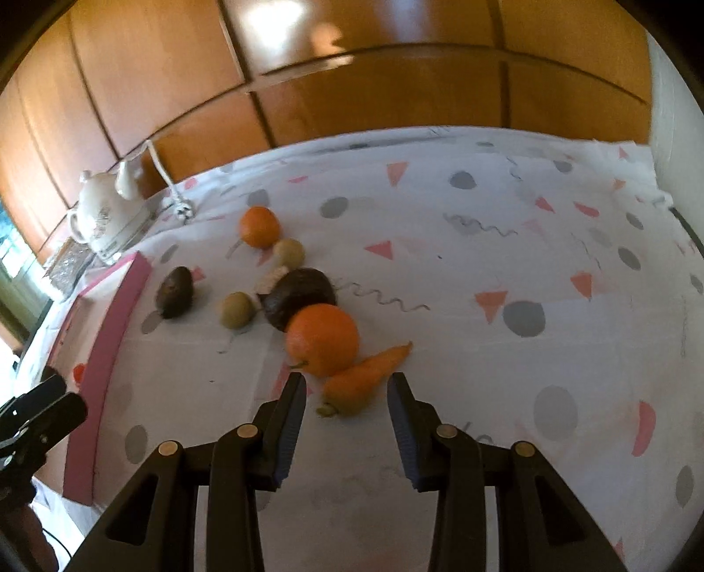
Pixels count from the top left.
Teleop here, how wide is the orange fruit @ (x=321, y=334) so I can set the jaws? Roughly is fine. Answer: 4 cm.
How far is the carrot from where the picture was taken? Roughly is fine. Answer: 12 cm.
